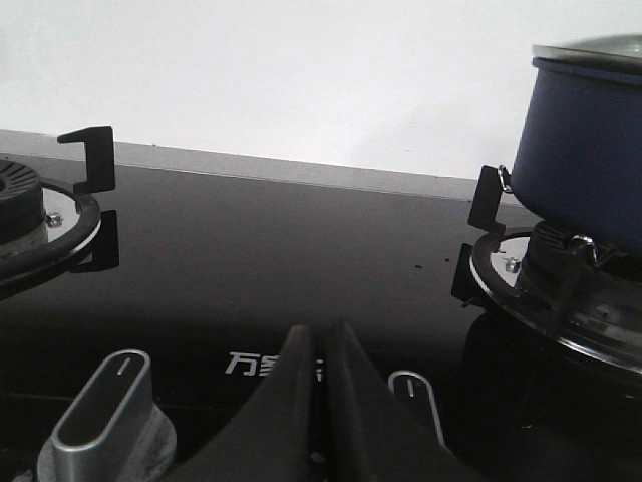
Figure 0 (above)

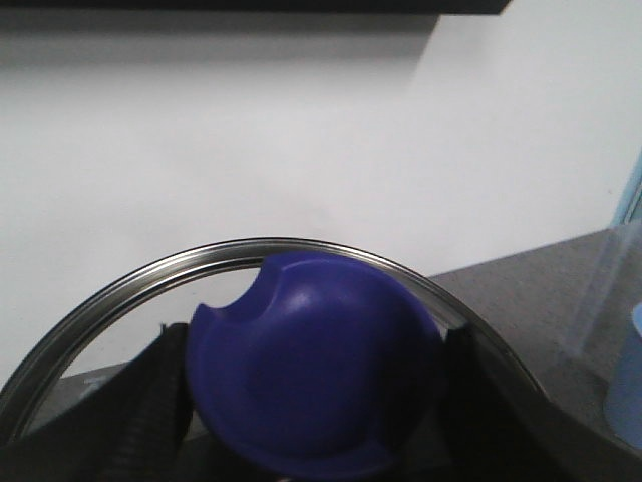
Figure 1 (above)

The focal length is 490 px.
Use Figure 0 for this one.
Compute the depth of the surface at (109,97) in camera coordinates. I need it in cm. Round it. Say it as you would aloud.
fifty-four centimetres
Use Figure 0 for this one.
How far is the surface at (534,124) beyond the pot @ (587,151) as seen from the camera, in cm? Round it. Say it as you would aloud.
four centimetres
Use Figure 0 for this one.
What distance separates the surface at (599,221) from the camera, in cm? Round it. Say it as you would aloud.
twenty-six centimetres
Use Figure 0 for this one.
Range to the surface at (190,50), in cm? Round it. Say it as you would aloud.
fifty-two centimetres
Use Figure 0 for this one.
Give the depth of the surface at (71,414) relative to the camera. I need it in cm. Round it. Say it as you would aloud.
fifteen centimetres
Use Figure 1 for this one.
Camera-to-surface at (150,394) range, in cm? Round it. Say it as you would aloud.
seven centimetres
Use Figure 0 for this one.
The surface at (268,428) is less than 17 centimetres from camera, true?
yes
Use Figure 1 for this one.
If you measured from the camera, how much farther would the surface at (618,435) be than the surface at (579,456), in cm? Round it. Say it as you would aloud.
thirty-six centimetres
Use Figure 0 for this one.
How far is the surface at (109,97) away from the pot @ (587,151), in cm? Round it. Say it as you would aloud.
forty-seven centimetres
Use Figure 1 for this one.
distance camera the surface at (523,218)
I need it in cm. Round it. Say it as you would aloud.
sixty-three centimetres
